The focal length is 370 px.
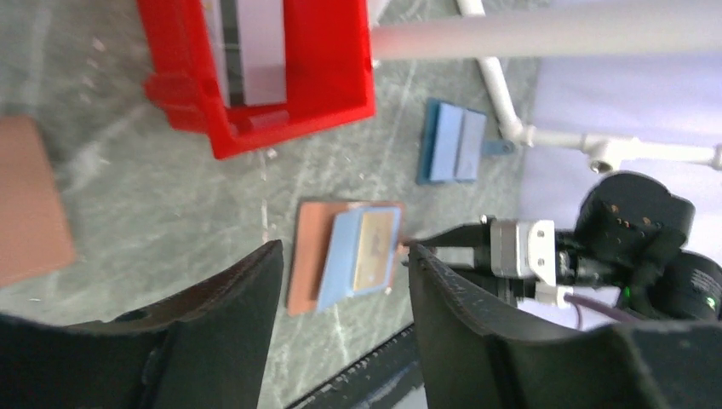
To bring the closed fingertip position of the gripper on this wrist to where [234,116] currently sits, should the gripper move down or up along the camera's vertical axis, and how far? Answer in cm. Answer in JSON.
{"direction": "up", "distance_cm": 7.7}

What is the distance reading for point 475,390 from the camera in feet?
0.212

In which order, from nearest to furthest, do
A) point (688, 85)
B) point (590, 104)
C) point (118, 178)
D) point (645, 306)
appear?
1. point (118, 178)
2. point (645, 306)
3. point (688, 85)
4. point (590, 104)

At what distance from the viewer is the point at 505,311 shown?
3.18 inches

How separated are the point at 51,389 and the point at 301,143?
28.1 centimetres

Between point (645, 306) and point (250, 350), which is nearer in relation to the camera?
point (250, 350)

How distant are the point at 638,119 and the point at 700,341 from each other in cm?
77.3

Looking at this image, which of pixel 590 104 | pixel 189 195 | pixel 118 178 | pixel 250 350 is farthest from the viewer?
pixel 590 104

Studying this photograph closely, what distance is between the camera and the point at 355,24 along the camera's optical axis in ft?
0.759

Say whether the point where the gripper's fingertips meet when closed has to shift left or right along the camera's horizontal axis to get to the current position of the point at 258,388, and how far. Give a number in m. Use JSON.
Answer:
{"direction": "left", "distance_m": 0.026}

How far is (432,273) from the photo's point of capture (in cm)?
10.6

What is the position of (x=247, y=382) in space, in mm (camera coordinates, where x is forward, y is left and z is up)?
(103, 32, -50)

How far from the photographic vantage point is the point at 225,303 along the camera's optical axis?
0.283ft

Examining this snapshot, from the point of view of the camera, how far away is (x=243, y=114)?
250 mm

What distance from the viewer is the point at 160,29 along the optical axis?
0.198 meters

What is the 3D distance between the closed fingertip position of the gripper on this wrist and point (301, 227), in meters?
0.187

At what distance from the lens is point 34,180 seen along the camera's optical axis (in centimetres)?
17.3

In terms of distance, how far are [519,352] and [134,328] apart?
6.2 centimetres

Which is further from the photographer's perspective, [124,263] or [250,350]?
[124,263]

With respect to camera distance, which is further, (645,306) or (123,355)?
(645,306)

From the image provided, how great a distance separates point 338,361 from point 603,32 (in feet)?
1.246

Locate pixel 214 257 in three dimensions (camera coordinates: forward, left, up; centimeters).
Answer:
(27.5, 10.9, -3.8)

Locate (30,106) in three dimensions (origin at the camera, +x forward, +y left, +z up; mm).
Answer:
(183, 166, 50)

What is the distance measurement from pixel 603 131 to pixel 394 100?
0.502 metres

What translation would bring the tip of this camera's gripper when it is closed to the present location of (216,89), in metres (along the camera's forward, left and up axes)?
(0.023, 0.061, 0.073)

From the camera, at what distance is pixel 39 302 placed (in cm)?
20.2

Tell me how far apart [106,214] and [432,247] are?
28.8cm
